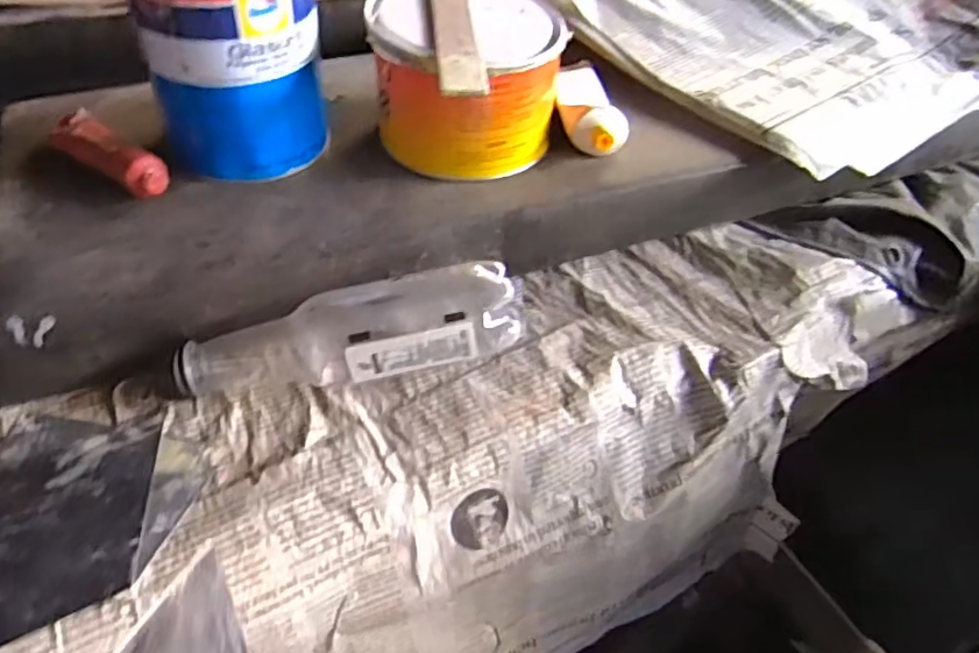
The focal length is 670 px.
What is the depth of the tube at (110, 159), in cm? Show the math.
Edge pixels: (59, 121), (168, 187)
Actual size ≈ 8.0 cm
Size in pixels = √((168 − 59)² + (187 − 121)²) = 127 px
Depth = focal length × actual size ÷ size in pixels = 670 × 8.0 ÷ 127 = 42.2 cm
